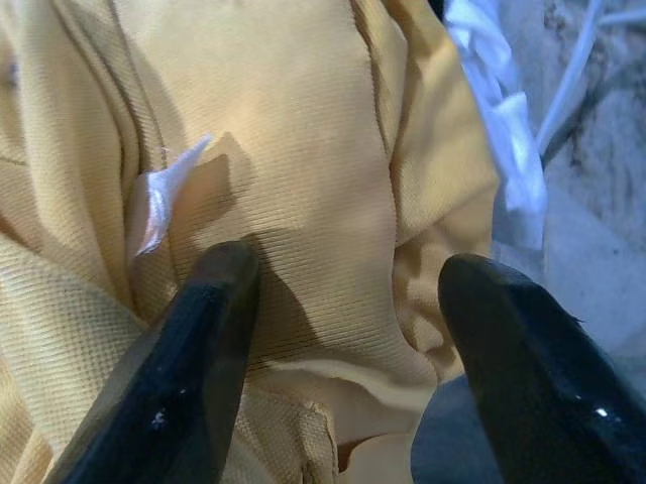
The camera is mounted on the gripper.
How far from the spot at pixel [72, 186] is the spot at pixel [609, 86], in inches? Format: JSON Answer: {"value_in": 37.2}
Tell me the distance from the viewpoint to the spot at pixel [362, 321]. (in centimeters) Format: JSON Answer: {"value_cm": 10.1}
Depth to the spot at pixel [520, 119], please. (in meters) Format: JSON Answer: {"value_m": 0.156}
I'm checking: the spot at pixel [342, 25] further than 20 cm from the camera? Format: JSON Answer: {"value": false}
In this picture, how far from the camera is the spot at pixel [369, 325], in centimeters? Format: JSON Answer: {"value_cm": 10.2}
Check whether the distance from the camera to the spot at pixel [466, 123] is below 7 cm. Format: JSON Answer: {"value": false}
